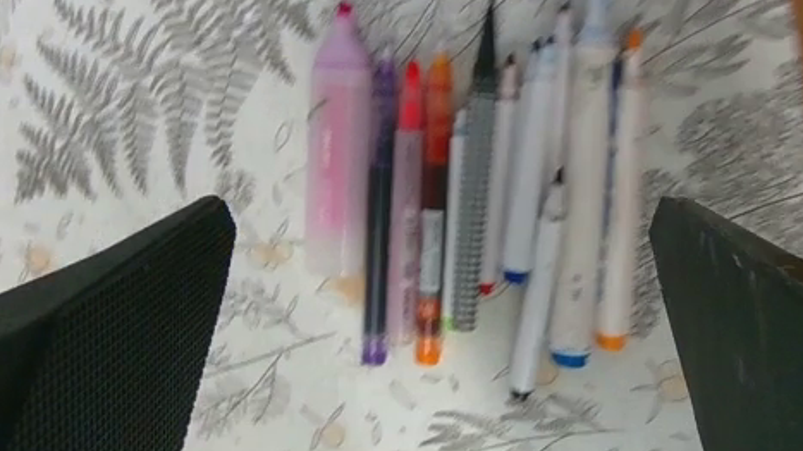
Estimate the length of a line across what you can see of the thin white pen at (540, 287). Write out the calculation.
True span ≈ 8.4 cm
Opposite edges: (518, 399), (563, 173)
Apparent span = √((563 - 518)² + (399 - 173)²) = 230 px
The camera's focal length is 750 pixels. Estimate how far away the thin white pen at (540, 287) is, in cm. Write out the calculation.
Depth = focal length · true span / apparent span = 750 · 8.4 / 230 = 27.4 cm
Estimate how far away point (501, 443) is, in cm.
27.9
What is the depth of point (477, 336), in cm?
27.9
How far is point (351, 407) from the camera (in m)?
0.292
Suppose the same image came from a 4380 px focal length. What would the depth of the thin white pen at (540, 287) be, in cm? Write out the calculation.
Depth = focal length · true span / apparent span = 4380 · 8.4 / 230 = 160.0 cm
